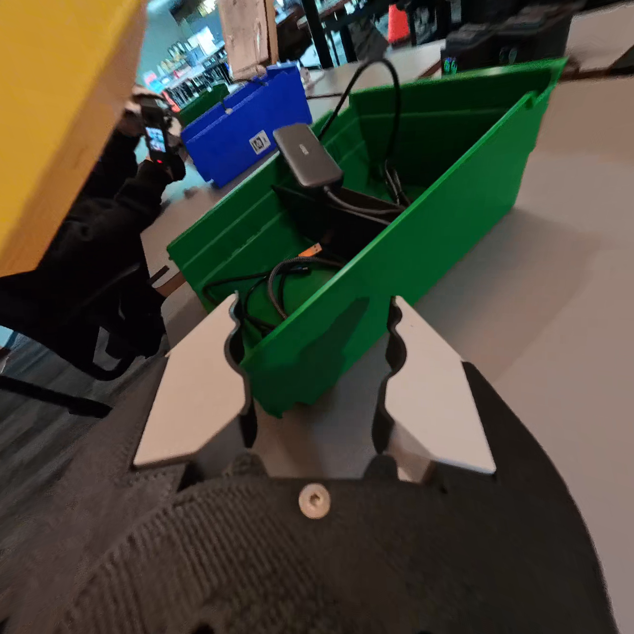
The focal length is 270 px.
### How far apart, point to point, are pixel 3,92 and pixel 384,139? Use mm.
about 319 mm

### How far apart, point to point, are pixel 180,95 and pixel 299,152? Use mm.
about 6073 mm

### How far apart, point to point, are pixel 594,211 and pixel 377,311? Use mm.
about 197 mm

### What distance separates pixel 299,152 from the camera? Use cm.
about 26 cm

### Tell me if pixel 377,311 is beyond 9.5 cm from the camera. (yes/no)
yes

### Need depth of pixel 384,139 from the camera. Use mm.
about 313 mm

